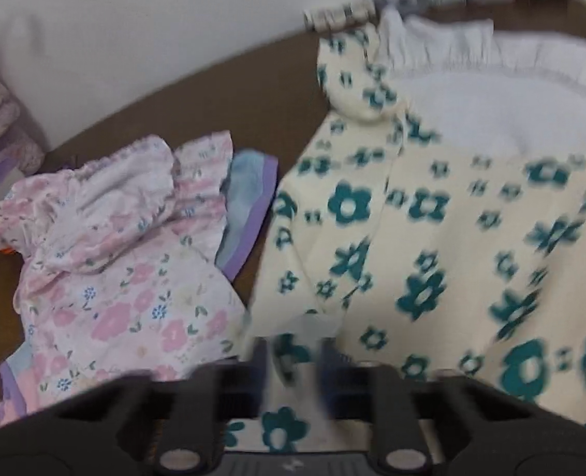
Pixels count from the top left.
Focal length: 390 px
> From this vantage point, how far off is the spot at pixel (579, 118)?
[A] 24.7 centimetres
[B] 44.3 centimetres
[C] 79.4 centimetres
[A]
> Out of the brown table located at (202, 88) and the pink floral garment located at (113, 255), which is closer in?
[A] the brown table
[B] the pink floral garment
[B]
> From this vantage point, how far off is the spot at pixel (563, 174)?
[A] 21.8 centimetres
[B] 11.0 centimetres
[A]
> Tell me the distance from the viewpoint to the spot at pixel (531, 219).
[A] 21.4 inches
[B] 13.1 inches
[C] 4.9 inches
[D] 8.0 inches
[D]
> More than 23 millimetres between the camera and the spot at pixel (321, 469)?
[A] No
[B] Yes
[B]
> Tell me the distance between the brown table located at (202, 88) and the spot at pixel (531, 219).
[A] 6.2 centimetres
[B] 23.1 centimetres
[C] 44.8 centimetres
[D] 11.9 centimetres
[C]
